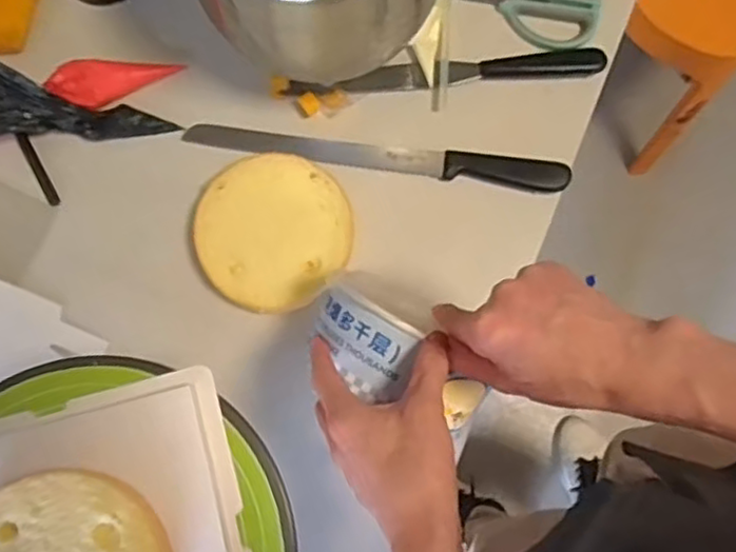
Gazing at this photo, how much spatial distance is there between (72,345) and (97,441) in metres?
0.175

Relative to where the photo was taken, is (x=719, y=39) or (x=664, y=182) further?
(x=664, y=182)

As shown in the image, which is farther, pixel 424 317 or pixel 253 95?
pixel 253 95

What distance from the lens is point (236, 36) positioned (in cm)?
60.1

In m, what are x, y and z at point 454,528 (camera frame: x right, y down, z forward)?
(0.050, 0.144, 0.403)

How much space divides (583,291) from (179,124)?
0.440 m

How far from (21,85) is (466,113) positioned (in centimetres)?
42.0

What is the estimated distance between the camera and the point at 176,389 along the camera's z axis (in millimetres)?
507

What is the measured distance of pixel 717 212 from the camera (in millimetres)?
1580

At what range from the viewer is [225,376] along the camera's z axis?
67.9 centimetres

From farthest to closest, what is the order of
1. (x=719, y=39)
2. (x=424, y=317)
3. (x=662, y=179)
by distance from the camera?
(x=662, y=179), (x=719, y=39), (x=424, y=317)

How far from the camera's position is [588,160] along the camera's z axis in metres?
1.546

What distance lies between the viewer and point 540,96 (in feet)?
2.242

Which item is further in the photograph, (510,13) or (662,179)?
(662,179)

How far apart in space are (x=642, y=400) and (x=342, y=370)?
209mm

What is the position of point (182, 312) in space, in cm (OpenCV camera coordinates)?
(-17.7, 3.5, 67.5)

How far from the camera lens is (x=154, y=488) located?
1.643 feet

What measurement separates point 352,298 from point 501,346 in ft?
0.439

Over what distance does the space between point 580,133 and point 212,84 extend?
1.190ft

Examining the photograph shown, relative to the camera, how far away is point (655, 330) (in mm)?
401

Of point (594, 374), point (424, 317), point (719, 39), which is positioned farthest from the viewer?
point (719, 39)

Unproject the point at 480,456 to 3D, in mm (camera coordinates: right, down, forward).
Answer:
(228, 367, 1431)

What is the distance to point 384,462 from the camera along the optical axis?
16.67 inches
